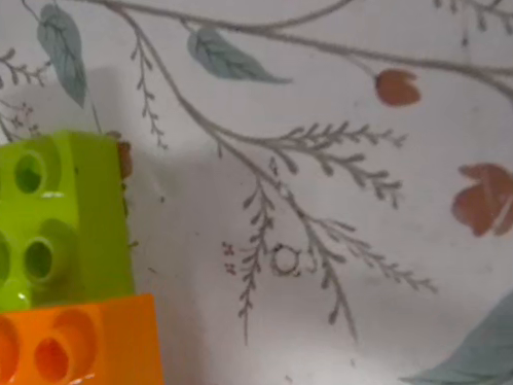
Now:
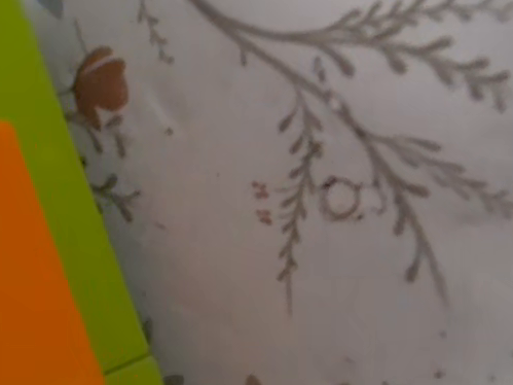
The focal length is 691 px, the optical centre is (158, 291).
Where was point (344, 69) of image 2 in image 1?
[291, 168]
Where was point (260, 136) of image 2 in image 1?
[229, 209]
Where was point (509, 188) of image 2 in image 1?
[399, 262]
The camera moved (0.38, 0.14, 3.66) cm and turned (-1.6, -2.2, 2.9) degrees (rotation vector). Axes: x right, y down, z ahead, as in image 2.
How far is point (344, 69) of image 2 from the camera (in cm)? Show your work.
Match in image 1: (291, 168)
Lens distortion: small, but non-square pixels can throw off triangulation
Depth by eye ≈ 9.8 cm
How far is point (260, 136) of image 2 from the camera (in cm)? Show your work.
Match in image 1: (229, 209)
Lens distortion: small, but non-square pixels can throw off triangulation
Depth by eye ≈ 10.6 cm
